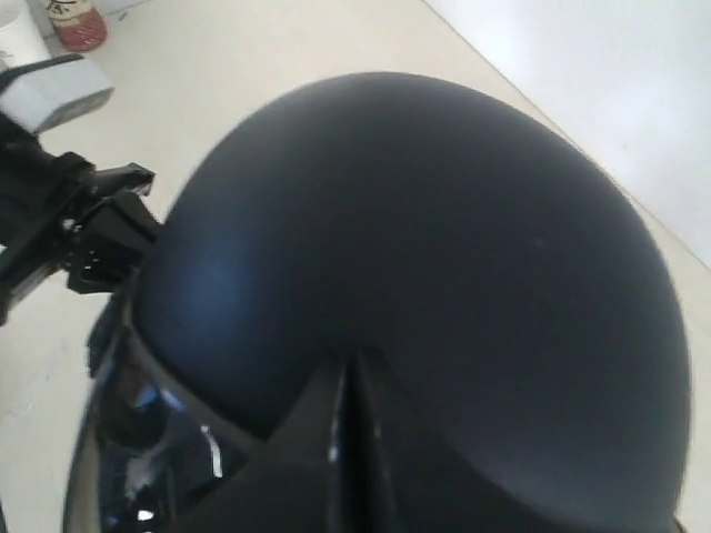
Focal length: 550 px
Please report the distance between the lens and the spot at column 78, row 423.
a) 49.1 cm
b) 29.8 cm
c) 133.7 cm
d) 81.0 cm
a)
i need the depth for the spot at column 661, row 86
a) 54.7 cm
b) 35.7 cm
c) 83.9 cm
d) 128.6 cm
a)
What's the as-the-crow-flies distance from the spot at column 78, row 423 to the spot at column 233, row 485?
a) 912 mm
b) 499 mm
b)
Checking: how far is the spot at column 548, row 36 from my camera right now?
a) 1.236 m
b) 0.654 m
b)
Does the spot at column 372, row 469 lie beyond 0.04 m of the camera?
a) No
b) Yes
b)
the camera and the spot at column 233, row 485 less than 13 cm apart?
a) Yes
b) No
a)
